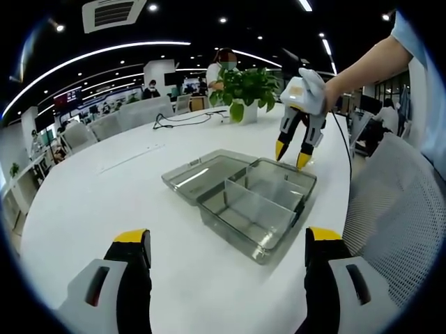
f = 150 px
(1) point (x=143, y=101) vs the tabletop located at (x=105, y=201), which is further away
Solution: point (x=143, y=101)
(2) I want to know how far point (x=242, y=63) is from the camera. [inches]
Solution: ~169.1 in
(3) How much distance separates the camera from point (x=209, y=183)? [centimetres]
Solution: ~24.4 cm
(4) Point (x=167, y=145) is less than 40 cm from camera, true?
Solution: no
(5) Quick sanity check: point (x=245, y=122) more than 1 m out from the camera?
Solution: no
